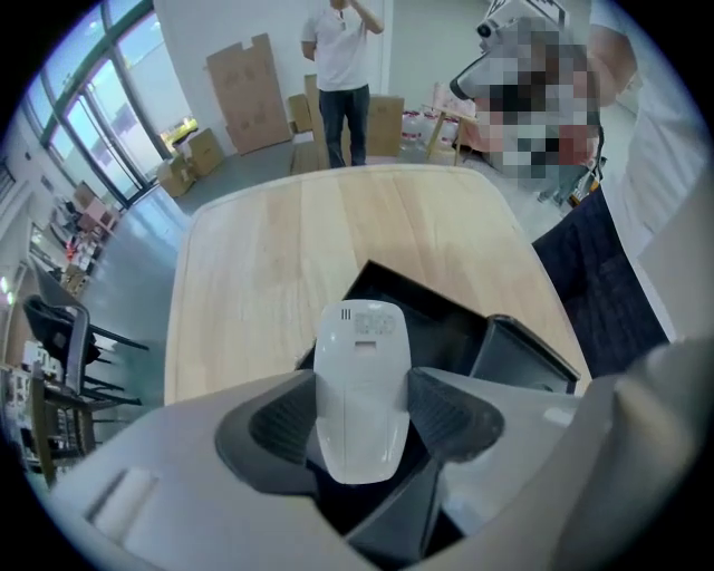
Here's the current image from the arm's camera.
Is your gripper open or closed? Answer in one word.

Closed

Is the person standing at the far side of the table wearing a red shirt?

No, the person standing beyond the table is wearing a white shirt.

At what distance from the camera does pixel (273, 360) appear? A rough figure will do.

I'd estimate 18 centimeters.

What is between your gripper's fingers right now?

I'm holding a smooth white plastic device with rounded ends.

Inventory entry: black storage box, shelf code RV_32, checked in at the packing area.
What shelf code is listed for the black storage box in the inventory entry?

The listed shelf code is RV_32.

